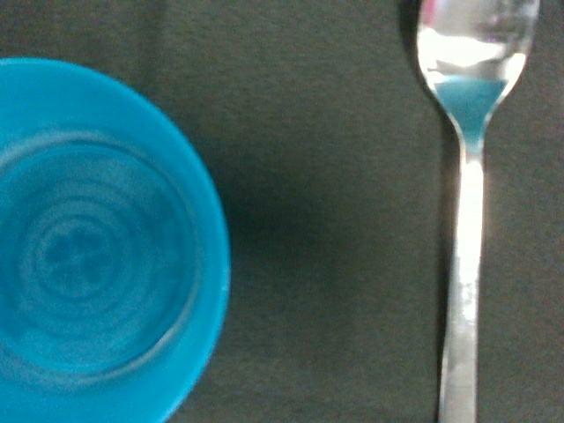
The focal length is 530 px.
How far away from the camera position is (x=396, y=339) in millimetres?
194

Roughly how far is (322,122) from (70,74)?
0.282ft

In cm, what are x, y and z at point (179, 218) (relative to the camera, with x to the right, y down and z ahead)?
(-3.7, 0.2, 19.4)

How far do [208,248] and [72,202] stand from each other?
5.9 cm

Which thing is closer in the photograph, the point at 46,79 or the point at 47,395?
the point at 46,79

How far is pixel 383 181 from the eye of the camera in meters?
0.194

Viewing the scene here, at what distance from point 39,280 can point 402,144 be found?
140mm

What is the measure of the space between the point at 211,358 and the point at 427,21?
14.1cm

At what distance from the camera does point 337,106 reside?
19.5 centimetres

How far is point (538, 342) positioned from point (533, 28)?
110mm

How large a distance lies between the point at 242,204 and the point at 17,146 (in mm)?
82

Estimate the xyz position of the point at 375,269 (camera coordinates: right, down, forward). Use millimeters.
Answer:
(34, 21, 194)

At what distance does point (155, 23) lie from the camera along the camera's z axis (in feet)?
0.644

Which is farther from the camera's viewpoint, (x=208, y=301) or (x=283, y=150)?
(x=283, y=150)

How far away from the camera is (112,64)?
19.6 centimetres

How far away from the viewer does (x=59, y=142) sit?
0.194 m

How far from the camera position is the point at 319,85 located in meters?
0.195

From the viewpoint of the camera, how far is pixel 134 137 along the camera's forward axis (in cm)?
18.5

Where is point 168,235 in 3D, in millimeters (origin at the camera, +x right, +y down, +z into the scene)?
(-41, 8, 194)

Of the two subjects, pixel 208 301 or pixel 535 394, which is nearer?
pixel 208 301

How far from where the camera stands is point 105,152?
0.638 feet
